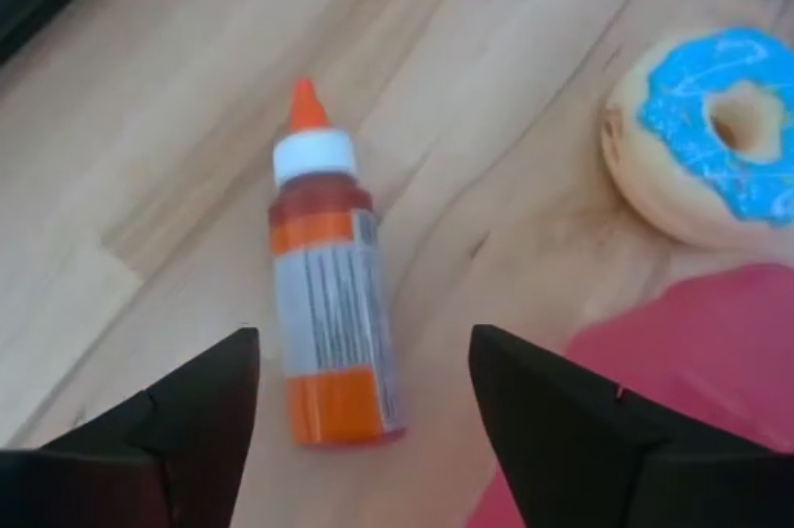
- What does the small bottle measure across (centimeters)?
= 3.0
